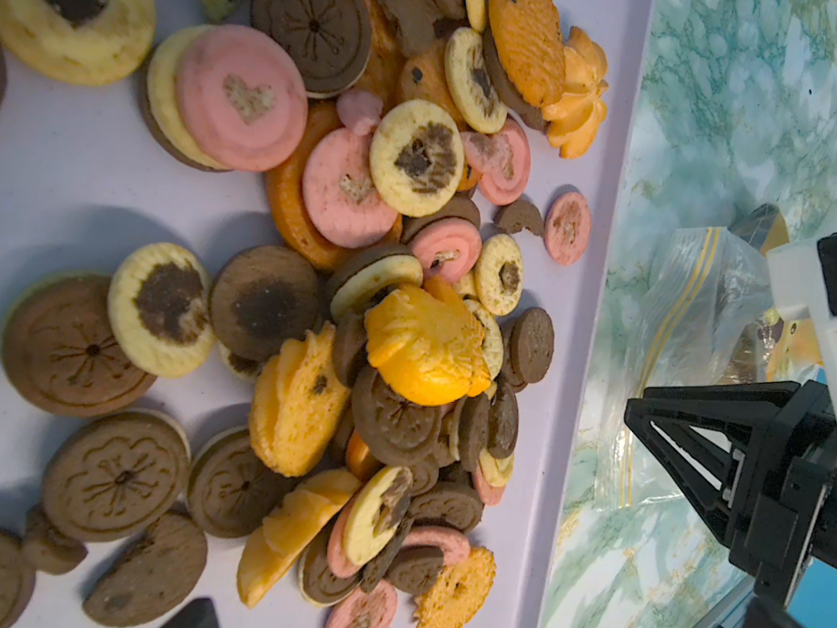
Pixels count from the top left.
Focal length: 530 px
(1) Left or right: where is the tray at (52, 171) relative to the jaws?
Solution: left
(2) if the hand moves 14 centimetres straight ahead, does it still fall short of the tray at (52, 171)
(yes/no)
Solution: no
